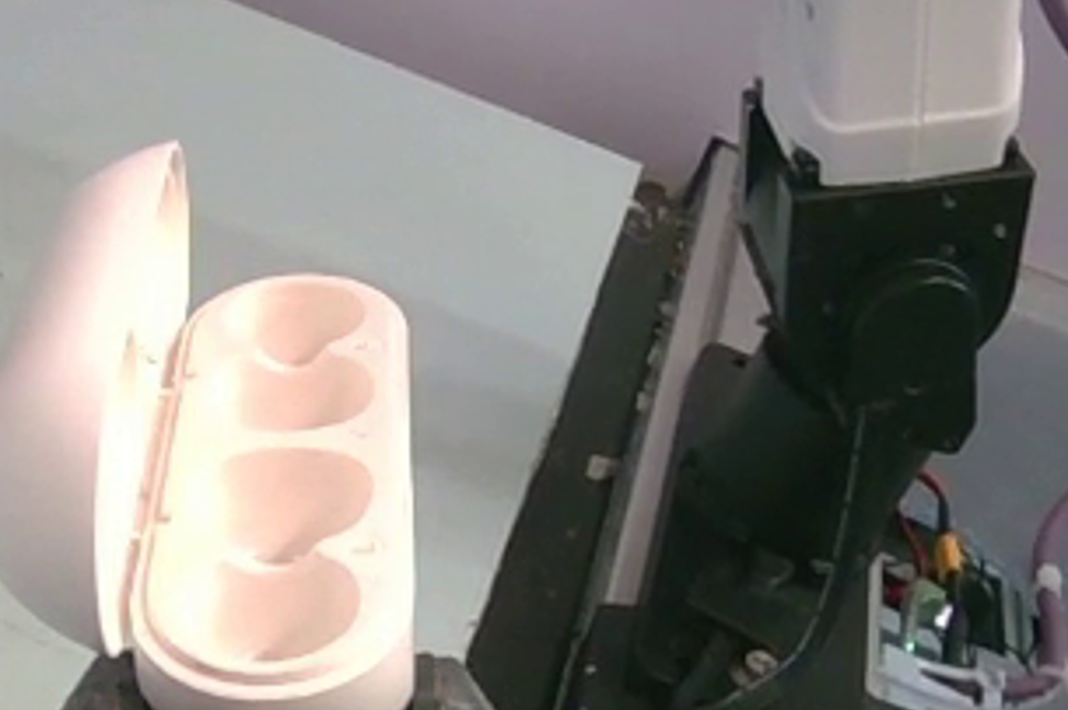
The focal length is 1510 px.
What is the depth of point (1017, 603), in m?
0.51
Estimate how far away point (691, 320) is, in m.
0.61
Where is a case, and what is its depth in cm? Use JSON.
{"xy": [194, 442], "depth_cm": 14.0}
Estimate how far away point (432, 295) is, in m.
0.57
